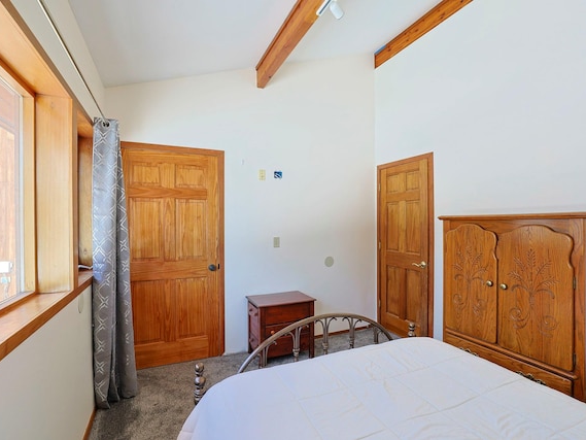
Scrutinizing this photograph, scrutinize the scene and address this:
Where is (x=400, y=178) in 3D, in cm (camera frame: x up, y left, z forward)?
(48, -125, 366)

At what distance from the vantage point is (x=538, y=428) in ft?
3.46

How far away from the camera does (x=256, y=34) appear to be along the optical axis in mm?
2598

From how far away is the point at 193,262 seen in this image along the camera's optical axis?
3171 mm

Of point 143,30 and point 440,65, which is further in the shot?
point 440,65

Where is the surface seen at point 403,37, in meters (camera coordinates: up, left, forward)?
(2.07, -1.25, 3.58)

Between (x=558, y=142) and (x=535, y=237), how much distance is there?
86 centimetres

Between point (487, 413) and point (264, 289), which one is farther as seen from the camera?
point (264, 289)

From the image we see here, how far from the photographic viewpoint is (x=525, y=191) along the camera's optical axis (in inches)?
95.4

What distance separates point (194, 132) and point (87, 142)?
0.92 metres

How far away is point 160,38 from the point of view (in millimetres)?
2268

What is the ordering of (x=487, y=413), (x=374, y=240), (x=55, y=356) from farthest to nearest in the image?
(x=374, y=240), (x=55, y=356), (x=487, y=413)

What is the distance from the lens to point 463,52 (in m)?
2.89

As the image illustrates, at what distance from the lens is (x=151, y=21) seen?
2041mm

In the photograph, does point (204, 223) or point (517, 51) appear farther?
point (204, 223)

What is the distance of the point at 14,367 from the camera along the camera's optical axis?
1.14 metres

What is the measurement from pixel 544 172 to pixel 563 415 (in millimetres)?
1810

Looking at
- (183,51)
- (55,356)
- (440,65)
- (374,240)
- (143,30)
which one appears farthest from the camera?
(374,240)

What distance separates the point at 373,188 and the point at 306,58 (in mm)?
1721

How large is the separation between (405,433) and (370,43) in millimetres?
3862

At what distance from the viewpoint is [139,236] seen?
9.78ft

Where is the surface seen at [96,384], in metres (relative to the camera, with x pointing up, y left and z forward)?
(-1.17, 1.39, 2.28)

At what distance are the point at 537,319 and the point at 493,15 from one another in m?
2.44
